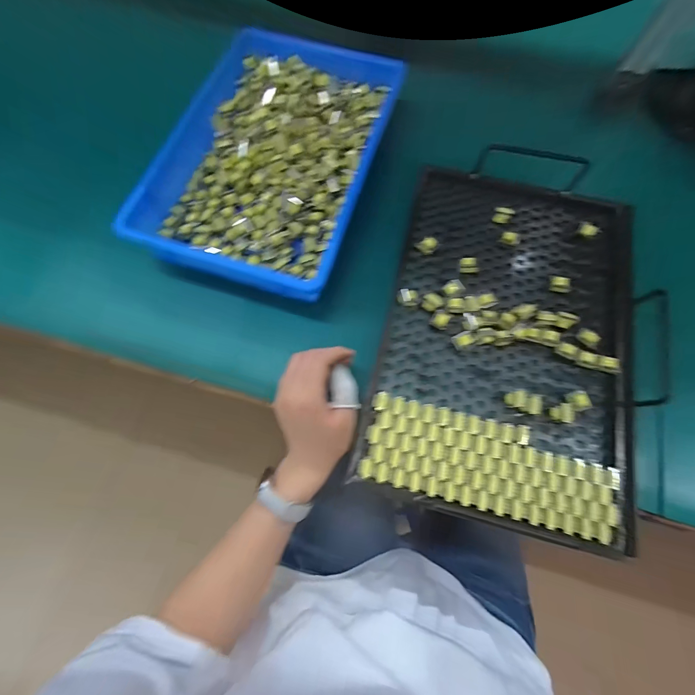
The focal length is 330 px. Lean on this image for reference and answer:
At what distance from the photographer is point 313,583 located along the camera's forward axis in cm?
38.7

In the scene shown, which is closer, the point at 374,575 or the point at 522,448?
the point at 522,448

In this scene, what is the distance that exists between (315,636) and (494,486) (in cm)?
22.3

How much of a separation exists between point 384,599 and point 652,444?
33.9 cm

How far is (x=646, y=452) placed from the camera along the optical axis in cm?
35.3

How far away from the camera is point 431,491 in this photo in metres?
0.325

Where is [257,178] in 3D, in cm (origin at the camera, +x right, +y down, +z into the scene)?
(-11.3, -21.2, 41.5)

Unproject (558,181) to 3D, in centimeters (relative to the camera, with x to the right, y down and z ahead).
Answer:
(27.9, -21.9, 43.6)

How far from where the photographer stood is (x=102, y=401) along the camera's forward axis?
77.4 centimetres

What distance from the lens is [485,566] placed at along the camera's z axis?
485mm

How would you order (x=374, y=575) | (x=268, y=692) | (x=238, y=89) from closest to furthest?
(x=268, y=692)
(x=374, y=575)
(x=238, y=89)

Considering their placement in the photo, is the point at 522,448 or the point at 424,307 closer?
the point at 522,448

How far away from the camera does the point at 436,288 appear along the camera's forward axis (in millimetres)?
408

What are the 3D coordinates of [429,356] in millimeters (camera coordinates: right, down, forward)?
(95, 10, 382)

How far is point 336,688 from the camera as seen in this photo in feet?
0.877

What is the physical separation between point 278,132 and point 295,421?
1.215ft

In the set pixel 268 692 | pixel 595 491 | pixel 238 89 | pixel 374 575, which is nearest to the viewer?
pixel 268 692

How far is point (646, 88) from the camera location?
52.0 cm

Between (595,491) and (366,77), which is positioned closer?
(595,491)

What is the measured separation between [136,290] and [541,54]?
97.3 cm

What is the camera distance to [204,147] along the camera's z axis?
0.460m

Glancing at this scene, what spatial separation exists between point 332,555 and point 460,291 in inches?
14.14

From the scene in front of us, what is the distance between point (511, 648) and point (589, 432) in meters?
0.265
